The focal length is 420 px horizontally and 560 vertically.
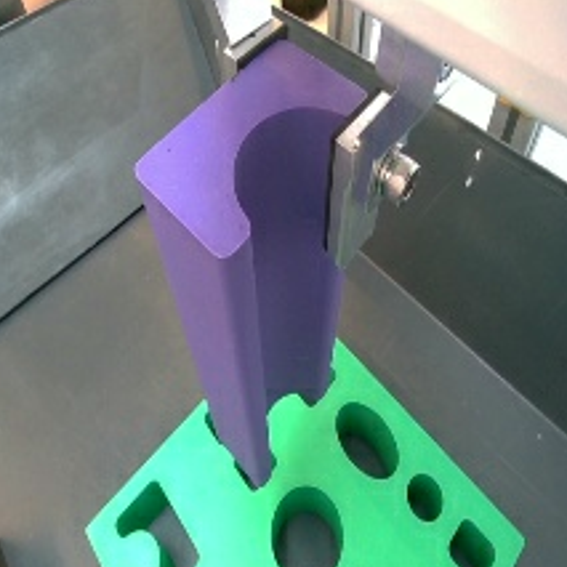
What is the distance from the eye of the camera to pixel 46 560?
348 millimetres

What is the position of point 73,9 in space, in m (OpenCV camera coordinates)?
(-0.251, -0.246, 0.488)

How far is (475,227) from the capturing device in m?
0.38

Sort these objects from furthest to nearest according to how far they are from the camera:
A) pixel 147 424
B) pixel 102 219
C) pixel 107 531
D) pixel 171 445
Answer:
1. pixel 102 219
2. pixel 147 424
3. pixel 171 445
4. pixel 107 531

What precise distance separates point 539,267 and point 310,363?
251 millimetres

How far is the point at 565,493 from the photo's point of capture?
35.6cm

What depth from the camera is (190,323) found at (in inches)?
5.57

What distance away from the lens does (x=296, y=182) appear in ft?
0.44

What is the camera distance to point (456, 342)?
430 millimetres

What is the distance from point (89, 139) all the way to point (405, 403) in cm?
43.0

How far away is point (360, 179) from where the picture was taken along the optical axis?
0.11 m

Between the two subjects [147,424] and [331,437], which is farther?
[147,424]

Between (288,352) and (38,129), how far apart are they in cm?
42.3

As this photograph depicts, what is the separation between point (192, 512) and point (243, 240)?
262mm

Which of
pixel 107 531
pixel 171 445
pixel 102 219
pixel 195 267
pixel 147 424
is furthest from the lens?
pixel 102 219

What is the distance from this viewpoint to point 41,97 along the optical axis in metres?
0.47

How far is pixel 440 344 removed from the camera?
16.91 inches

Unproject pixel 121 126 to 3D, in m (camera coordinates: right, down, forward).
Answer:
(-0.206, -0.150, 0.523)

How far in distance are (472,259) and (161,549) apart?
0.33m

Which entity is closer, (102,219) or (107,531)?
(107,531)

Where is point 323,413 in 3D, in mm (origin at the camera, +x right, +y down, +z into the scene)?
(33, 81, 346)
